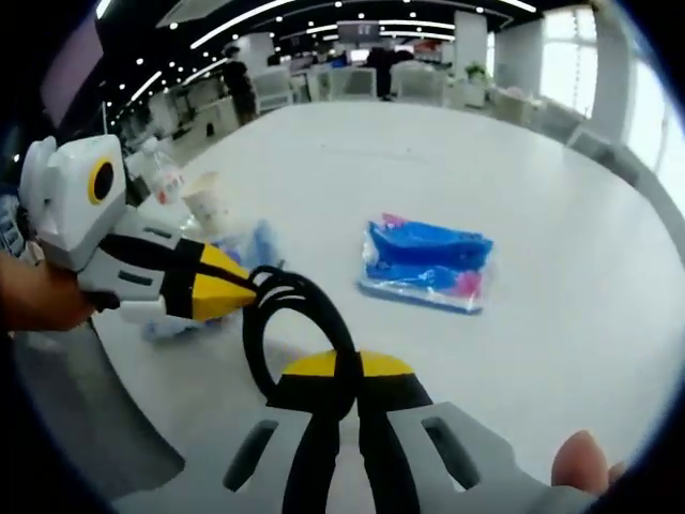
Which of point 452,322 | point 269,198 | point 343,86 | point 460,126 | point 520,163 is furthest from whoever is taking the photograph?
point 343,86

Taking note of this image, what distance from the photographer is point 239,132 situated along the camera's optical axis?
0.744m

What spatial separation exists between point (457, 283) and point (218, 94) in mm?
5618

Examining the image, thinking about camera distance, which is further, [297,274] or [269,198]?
[269,198]

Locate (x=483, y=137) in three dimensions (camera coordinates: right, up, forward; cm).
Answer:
(39.8, 33.8, 51.5)

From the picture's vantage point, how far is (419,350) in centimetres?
17.6

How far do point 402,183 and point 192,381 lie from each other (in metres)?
0.393

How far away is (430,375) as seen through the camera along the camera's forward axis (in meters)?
0.160

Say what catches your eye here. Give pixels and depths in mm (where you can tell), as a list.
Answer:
- black cable [282, 321]
- paper cup [203, 203]: 271 mm
- blue-and-white pouch [257, 241]: 261 mm
- water bottle [161, 177]
- blue packet [428, 262]: 224 mm

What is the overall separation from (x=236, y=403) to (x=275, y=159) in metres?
0.480

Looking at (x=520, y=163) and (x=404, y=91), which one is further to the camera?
(x=404, y=91)

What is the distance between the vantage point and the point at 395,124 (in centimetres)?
58.1

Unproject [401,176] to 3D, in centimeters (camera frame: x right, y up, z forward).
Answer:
(9.4, 13.2, 36.6)

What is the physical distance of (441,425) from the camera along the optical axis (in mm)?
49

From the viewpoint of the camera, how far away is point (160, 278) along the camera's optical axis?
105mm

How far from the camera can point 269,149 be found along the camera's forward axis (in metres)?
0.531

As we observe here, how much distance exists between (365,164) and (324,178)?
8.6 cm

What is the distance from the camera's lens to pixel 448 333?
0.182 meters
